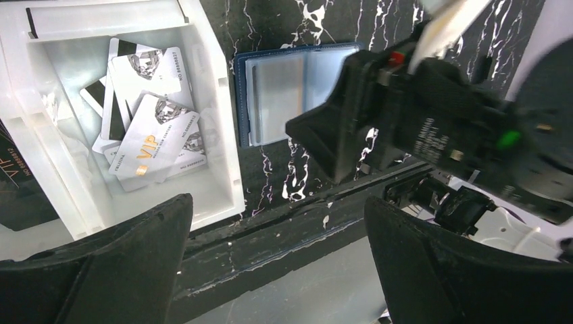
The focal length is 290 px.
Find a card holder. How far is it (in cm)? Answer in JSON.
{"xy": [285, 77], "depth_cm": 31.0}
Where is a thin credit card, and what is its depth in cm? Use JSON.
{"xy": [158, 134], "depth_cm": 27.0}
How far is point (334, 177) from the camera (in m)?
0.238
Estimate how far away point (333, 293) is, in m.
0.615
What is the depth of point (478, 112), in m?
0.173
